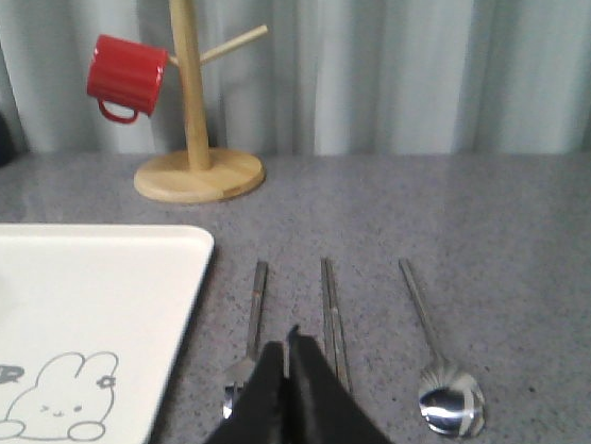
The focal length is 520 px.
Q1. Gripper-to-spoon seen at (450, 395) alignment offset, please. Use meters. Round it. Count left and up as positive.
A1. [-0.10, -0.13]

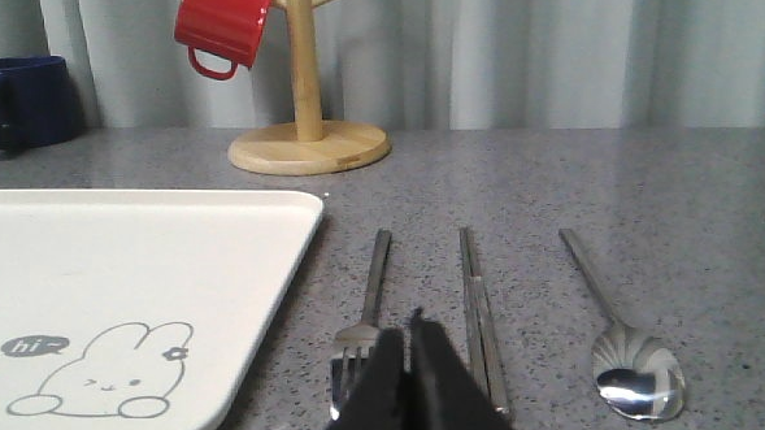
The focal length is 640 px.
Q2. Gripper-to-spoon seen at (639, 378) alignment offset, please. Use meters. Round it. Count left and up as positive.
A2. [-0.10, -0.09]

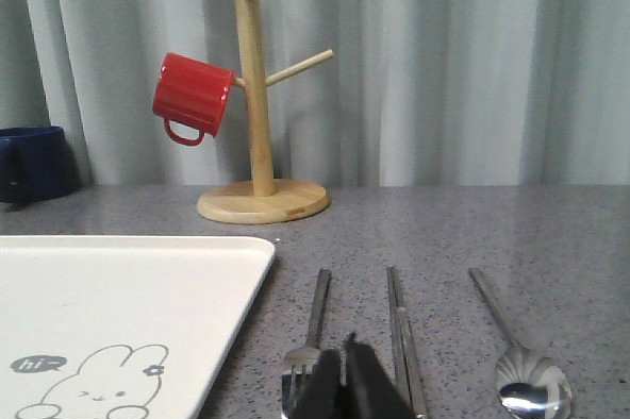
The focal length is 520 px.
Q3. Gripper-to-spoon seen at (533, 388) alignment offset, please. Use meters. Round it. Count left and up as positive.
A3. [-0.10, -0.09]

